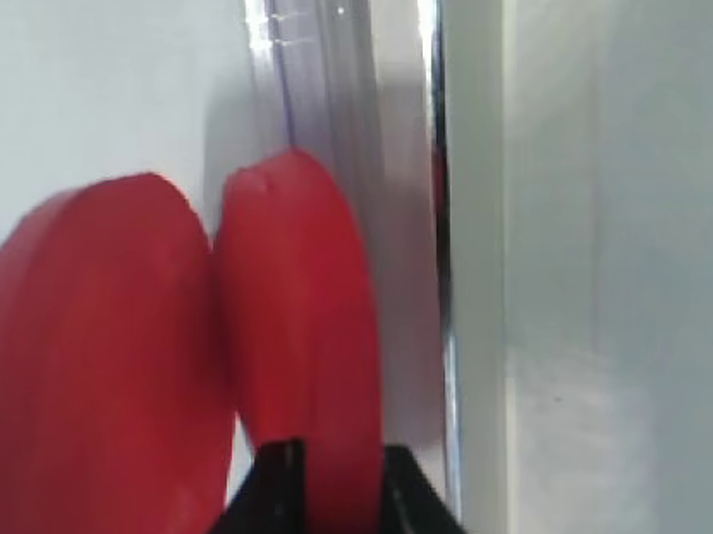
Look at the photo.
From the lens, pixel <428, 349> is about 170 millimeters away.
The camera's distance to pixel <294, 462> comes out to 107 millimeters.
The z-distance from the camera to pixel <71, 88> is 161 millimeters.
From the lens, pixel <85, 237> is about 112 millimeters away.
distance from pixel <560, 253> to pixel <85, 237> is roughly 88 millimeters
In camera coordinates, pixel <560, 253> has a depth of 158 millimeters.
Pixel <217, 296> sits 149 millimeters from the camera.
Seen from the camera, pixel <397, 153> lies at a depth of 154 millimeters.
